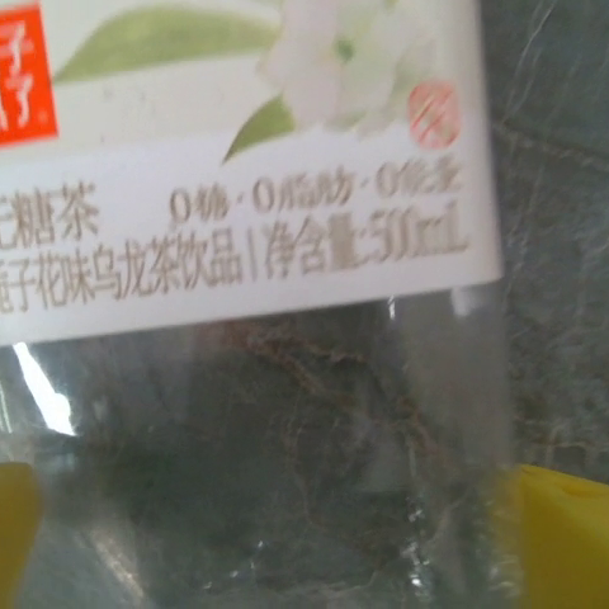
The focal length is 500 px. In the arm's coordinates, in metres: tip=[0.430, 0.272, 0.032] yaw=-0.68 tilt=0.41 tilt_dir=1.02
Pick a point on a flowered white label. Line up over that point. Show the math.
Flowered white label: pixel (188, 161)
Where the gripper would land: (266, 468)
Error right in the picture ≈ -0.006 m
Error up in the picture ≈ 0.052 m
Picture right, in the arm's axes = (cos(yaw), sin(yaw)) = (cos(-0.68), sin(-0.68)) = (0.778, -0.629)
Picture up, in the arm's axes = (-sin(yaw), cos(yaw)) = (0.629, 0.778)
Move = error right × picture right + error up × picture up = -0.006 × (0.778, -0.629) + 0.052 × (0.629, 0.778) = (0.028, 0.044) m
Goal = tip + move = (0.430, 0.272) + (0.028, 0.044) = (0.458, 0.316) m
Distance to move = √(0.028² + 0.044²) = 0.052 m
Lined up before moving (within 0.02 m)? 0.052 ≥ 0.02, so no
